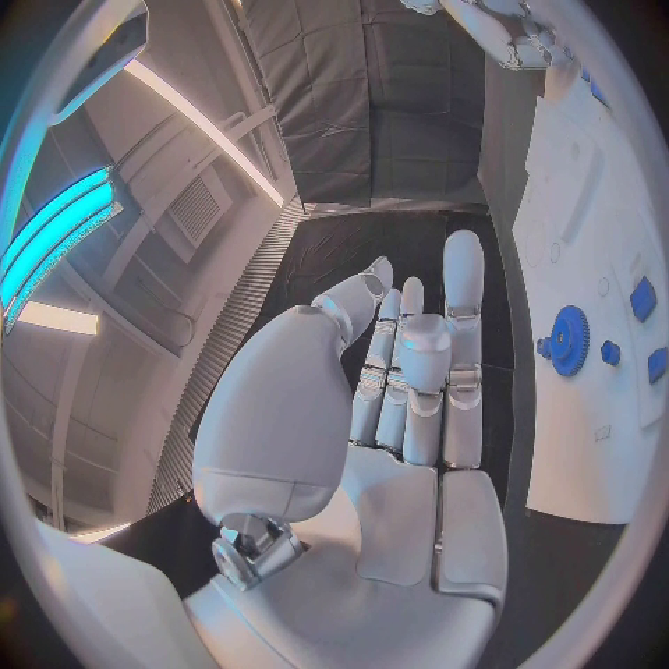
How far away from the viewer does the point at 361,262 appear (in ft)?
3.390

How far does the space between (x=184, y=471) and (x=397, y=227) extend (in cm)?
178.0

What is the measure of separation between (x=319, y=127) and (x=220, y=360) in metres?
1.370

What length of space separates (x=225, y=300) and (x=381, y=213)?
131.0 centimetres

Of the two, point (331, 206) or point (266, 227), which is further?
point (266, 227)

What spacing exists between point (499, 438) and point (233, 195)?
8.895ft

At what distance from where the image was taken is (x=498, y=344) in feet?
2.077

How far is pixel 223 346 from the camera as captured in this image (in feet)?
3.750

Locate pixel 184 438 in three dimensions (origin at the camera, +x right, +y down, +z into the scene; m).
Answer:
(-0.989, 0.533, 0.917)

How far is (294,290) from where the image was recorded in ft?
3.641

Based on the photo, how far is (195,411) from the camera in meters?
0.981

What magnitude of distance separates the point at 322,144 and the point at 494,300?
4.123ft

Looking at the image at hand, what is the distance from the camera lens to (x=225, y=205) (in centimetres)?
165.7

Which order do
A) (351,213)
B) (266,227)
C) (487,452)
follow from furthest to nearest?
(266,227)
(351,213)
(487,452)

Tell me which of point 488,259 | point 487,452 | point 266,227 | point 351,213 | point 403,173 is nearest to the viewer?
point 487,452

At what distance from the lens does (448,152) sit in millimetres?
776

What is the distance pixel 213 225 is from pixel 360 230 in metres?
1.511

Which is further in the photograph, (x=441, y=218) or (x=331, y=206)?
(x=331, y=206)

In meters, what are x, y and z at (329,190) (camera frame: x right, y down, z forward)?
(-0.062, -0.870, 1.264)

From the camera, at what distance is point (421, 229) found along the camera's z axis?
1.005m

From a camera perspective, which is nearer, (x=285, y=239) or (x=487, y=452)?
(x=487, y=452)

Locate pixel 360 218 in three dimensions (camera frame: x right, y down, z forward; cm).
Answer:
(15.7, -66.0, 123.4)

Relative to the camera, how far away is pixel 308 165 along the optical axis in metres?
1.165
